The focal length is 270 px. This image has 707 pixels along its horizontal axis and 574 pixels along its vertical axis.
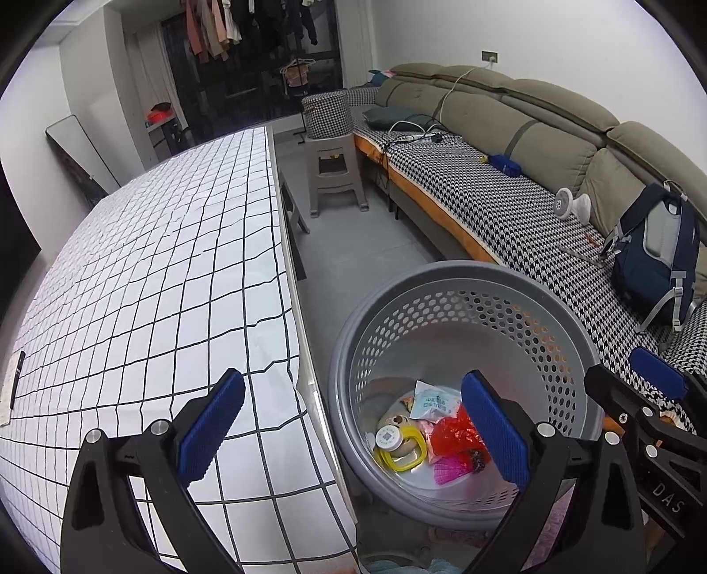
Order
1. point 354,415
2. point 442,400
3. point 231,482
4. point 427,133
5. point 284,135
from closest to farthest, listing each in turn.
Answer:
point 231,482 → point 354,415 → point 442,400 → point 427,133 → point 284,135

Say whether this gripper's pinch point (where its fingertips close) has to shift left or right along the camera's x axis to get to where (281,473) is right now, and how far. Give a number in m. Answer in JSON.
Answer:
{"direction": "left", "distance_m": 0.045}

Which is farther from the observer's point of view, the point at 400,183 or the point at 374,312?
the point at 400,183

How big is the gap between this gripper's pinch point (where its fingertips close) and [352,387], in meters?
0.107

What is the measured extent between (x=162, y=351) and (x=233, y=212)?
23.5 centimetres

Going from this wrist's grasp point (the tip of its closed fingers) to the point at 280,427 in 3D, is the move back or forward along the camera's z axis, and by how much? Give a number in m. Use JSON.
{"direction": "forward", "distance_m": 0.030}

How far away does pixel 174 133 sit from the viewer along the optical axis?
225.8cm

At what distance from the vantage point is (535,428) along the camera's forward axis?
0.062 m

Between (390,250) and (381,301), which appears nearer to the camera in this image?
(381,301)

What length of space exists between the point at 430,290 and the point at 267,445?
231 millimetres

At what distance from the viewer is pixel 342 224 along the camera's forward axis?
159.5cm

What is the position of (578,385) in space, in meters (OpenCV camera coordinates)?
(0.231, 0.093, 0.196)

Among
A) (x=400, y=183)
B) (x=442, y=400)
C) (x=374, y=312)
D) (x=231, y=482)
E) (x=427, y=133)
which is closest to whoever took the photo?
(x=231, y=482)

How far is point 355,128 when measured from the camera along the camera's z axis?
1550 mm

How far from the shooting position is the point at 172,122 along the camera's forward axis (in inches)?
88.09

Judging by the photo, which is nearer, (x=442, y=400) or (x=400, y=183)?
(x=442, y=400)

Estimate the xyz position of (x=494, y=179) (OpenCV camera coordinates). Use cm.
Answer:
(59.7, -49.4, 96.5)

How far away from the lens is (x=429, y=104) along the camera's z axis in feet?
5.163

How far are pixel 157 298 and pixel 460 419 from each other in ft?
1.392

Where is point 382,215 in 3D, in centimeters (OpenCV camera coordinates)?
(17.2, -49.4, 161.6)

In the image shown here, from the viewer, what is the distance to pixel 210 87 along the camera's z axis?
2.322 metres

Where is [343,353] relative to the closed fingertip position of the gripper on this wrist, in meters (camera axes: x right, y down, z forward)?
(-0.009, 0.014, 0.091)

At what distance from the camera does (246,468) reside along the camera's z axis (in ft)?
0.470

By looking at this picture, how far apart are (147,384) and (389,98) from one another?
270.1 cm

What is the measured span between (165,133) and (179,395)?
3387 millimetres

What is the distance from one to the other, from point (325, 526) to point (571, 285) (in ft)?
2.531

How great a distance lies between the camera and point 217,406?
3.04 inches
